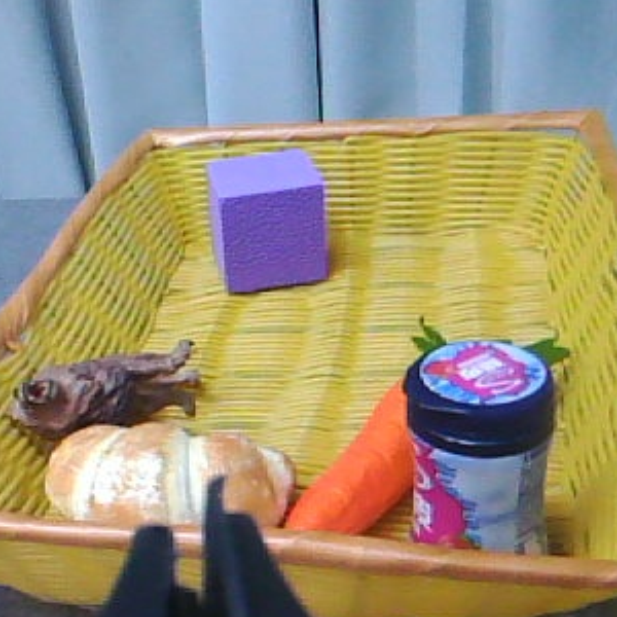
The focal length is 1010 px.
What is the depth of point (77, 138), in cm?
82.7
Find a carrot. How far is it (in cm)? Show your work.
Position in the image: (354, 461)
Endpoints: (341, 452), (399, 501)
Apparent size = √((399 − 341)² + (501 − 452)²) = 76 px
True size ≈ 2.8 cm
Depth = focal length × true size / apparent size = 1010 × 2.8 / 76 = 37.2 cm
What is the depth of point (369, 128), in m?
0.627
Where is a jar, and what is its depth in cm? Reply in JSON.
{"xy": [478, 445], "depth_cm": 32.6}
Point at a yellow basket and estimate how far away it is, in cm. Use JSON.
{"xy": [350, 562], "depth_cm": 30.4}
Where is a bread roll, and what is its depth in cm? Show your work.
Position in the image: (167, 476)
Endpoints: (44, 476), (295, 476)
Apparent size = 295 − 44 = 251 px
True size ≈ 9.6 cm
Depth = focal length × true size / apparent size = 1010 × 9.6 / 251 = 38.6 cm
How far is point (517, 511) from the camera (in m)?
0.339
